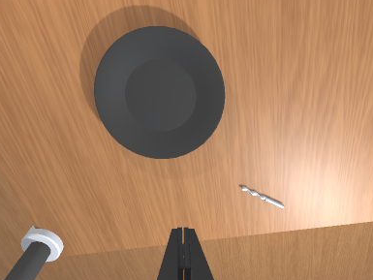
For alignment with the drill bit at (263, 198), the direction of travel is right.
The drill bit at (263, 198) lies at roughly 49.3 cm from the camera.
